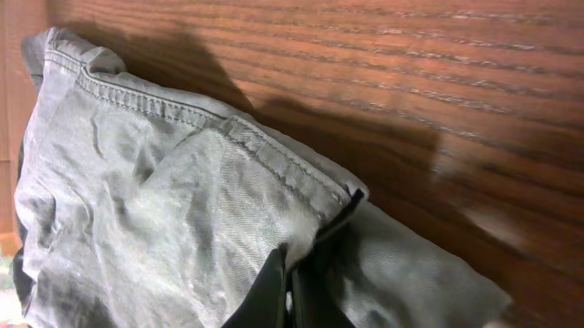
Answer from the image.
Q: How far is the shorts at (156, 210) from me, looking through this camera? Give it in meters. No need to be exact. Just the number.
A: 0.16
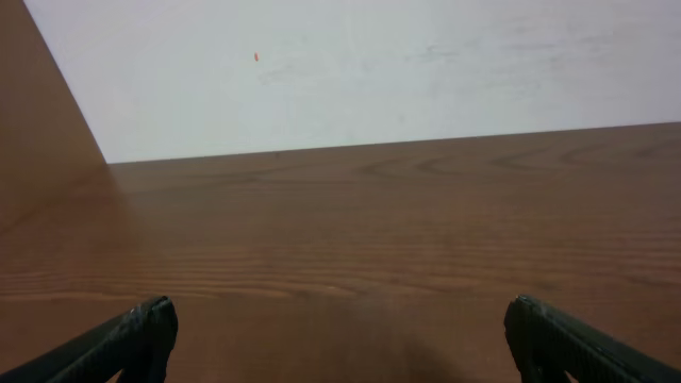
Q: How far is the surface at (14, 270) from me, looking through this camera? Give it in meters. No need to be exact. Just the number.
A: 0.41
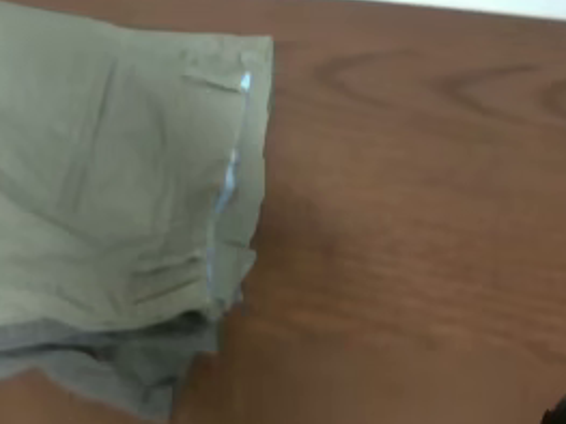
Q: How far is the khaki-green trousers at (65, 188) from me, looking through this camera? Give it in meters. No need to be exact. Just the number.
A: 0.49
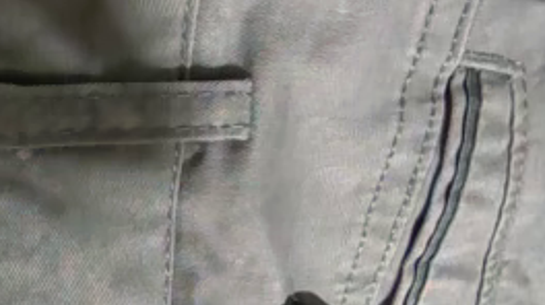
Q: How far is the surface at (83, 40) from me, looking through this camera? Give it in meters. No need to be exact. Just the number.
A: 0.11
